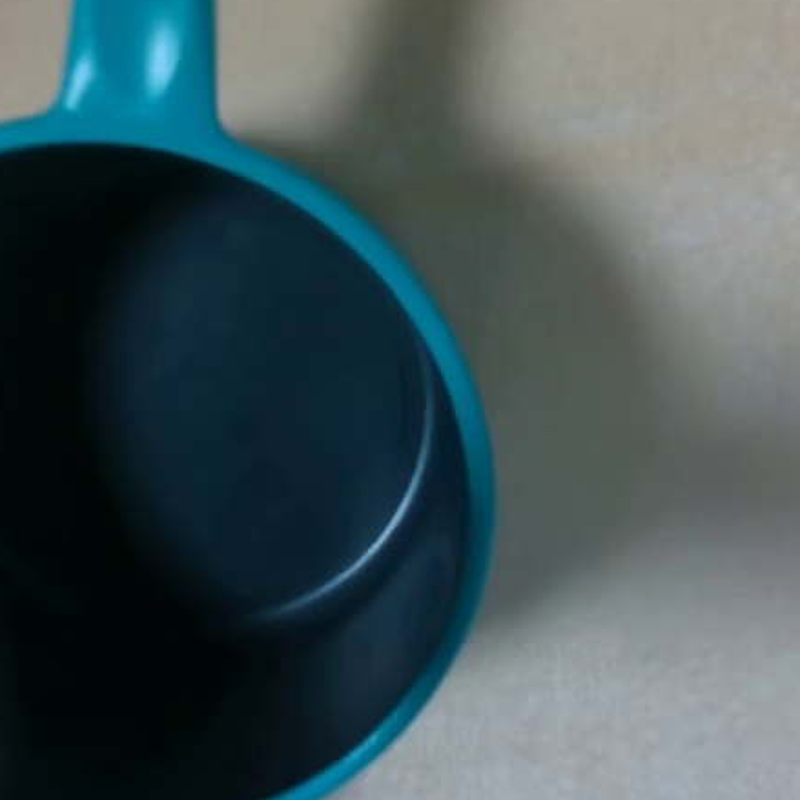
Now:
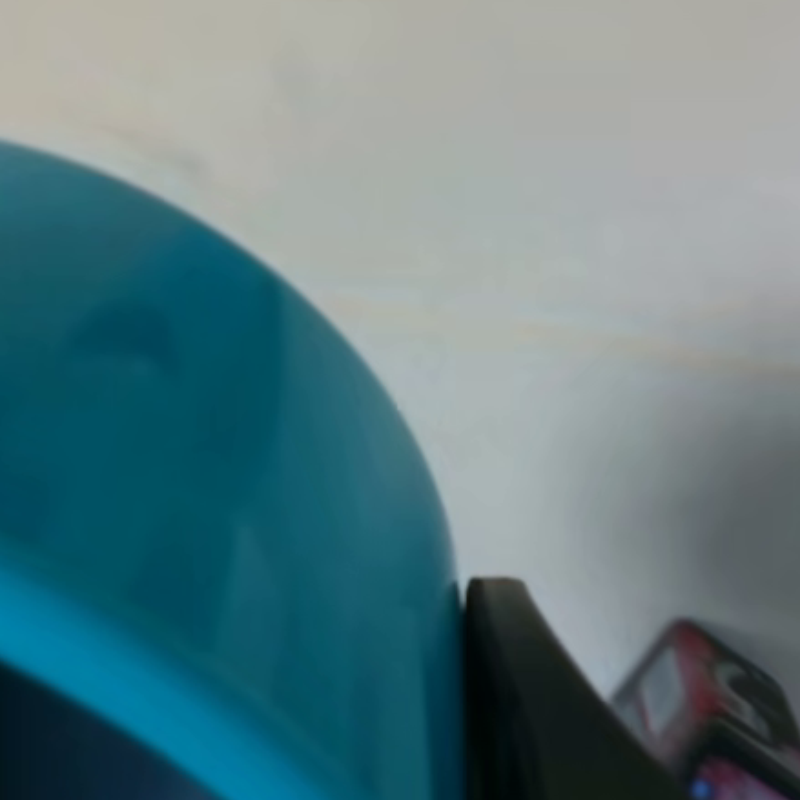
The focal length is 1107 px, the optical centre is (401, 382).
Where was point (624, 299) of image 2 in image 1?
out of view
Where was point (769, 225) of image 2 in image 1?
out of view
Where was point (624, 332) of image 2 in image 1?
out of view
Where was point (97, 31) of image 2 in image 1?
out of view
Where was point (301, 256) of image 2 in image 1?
out of view
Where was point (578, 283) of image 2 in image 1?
out of view
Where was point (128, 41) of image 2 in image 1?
out of view
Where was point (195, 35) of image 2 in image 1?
out of view
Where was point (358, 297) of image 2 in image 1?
out of view
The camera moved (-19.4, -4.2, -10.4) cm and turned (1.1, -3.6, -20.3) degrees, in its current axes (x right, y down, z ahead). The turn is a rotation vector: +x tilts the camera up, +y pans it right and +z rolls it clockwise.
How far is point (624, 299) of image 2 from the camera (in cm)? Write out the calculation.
Match in image 1: out of view, so can't triangulate
Depth by eye ≈ 33.6 cm
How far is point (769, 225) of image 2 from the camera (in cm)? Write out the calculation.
Match in image 1: out of view, so can't triangulate
Depth by eye ≈ 32.6 cm
